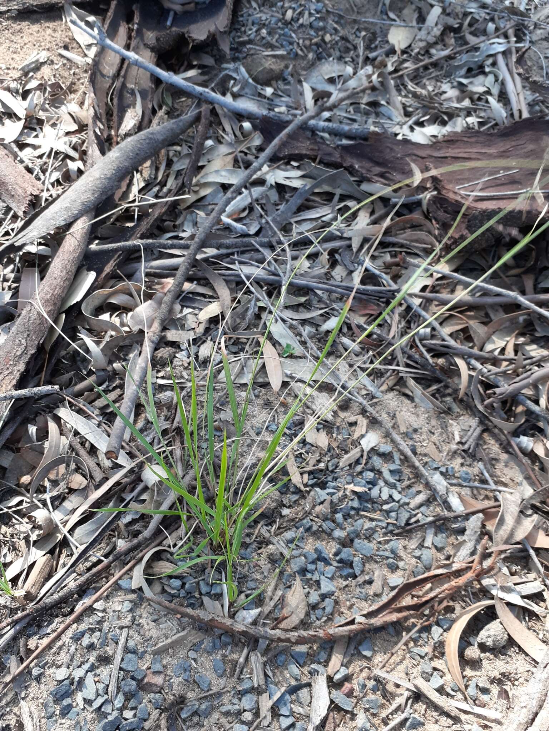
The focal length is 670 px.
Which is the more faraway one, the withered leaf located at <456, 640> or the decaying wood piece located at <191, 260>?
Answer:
The decaying wood piece, by depth.
